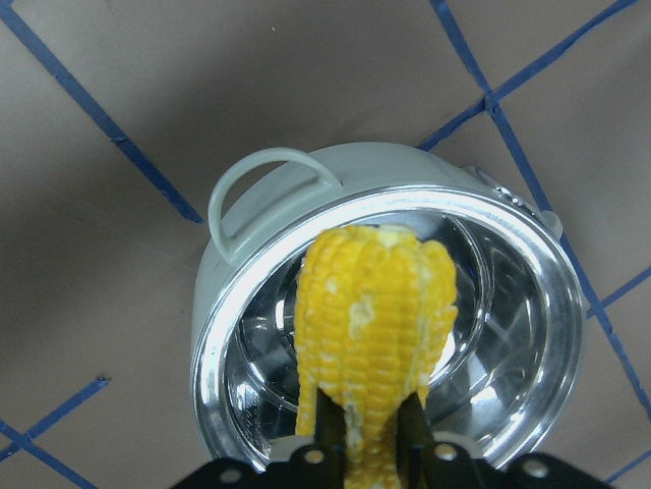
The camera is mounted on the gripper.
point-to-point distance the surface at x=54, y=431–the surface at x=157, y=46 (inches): 12.7
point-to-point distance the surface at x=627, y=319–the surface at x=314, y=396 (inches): 17.6
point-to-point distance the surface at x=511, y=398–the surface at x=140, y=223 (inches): 11.5
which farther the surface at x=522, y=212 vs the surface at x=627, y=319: surface at x=627, y=319
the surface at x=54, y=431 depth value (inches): 15.6
